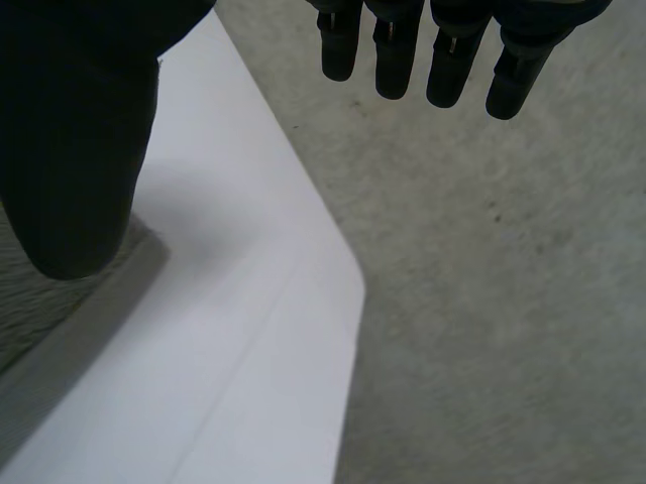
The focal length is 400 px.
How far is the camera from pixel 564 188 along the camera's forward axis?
0.519 metres

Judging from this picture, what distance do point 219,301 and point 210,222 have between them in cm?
6.5

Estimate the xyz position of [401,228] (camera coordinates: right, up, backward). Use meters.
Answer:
(0.120, 0.015, -0.585)

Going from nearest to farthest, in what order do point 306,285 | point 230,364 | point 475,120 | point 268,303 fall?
point 230,364
point 268,303
point 306,285
point 475,120

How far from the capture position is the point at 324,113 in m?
0.547

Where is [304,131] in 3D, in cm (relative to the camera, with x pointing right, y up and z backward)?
(-2.1, 15.1, -56.1)

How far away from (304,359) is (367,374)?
0.389 m

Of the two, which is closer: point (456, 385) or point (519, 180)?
point (519, 180)

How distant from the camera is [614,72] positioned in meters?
0.462

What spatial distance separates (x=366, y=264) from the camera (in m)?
0.616

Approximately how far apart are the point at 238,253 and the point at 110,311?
0.436 feet

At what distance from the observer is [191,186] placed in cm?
29.9

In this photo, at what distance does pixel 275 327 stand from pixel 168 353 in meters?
0.117

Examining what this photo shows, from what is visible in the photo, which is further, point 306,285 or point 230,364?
point 306,285

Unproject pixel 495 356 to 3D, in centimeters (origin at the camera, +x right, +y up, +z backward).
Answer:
(28.0, -18.8, -63.0)

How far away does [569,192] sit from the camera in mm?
520

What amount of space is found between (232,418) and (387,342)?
1.512 feet

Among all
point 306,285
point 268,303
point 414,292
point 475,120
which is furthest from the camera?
point 414,292

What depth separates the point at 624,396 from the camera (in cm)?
61.1

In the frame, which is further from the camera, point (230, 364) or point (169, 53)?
point (169, 53)

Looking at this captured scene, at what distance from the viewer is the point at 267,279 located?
344 mm

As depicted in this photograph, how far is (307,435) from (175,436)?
0.126 meters

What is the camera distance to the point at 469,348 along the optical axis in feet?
2.082
